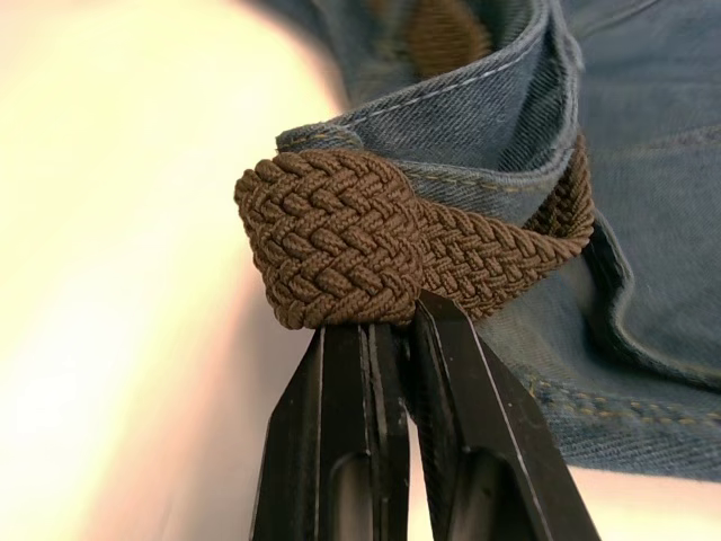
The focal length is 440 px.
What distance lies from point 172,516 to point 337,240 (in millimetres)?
102

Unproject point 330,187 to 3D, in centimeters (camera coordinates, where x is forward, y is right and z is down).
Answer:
(7.5, -0.5, -1.3)

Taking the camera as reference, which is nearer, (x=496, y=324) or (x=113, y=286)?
(x=496, y=324)

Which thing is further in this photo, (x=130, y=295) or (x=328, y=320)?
(x=130, y=295)

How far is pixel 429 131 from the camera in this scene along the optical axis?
10.4cm

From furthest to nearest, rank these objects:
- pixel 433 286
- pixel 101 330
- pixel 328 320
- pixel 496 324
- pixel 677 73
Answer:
pixel 677 73 → pixel 101 330 → pixel 496 324 → pixel 433 286 → pixel 328 320

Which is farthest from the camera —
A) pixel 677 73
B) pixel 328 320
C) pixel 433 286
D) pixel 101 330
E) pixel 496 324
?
pixel 677 73

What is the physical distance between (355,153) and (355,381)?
1.57 inches

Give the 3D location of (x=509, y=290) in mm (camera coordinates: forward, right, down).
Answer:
(105, 35, 5)

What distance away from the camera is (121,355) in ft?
0.488

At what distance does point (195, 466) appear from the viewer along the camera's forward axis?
129 mm

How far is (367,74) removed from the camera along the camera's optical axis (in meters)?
0.200

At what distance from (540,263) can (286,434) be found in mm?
72

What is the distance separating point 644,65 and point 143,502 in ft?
0.880

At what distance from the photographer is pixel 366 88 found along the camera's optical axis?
0.643 ft

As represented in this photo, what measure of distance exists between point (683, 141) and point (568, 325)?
0.115 meters

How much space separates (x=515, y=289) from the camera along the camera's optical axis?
0.105 m

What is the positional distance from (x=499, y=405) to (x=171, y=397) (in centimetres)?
11.4

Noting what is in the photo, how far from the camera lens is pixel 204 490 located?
12.6 cm

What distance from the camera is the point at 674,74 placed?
0.675 ft

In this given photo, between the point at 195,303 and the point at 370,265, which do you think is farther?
the point at 195,303

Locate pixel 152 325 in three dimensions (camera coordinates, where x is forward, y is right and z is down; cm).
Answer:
(15.4, -7.3, 2.0)

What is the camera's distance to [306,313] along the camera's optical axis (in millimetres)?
71
